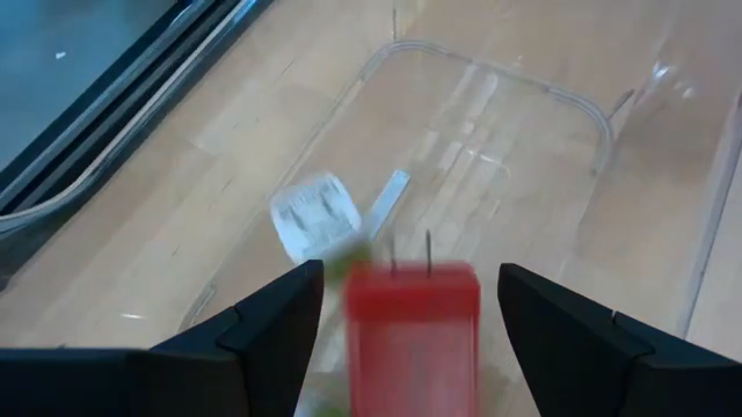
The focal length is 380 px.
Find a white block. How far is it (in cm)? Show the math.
Pixel: (315, 214)
Edges: (278, 234), (350, 198)
Apparent size = √((350 − 278)² + (234 − 198)²) = 80 px
Actual size ≈ 3.4 cm
Distance from the camera = focal length × actual size ÷ apparent size = 380 × 3.4 ÷ 80 = 16.1 cm
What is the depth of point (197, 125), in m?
0.231
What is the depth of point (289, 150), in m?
0.219
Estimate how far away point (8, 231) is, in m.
0.200
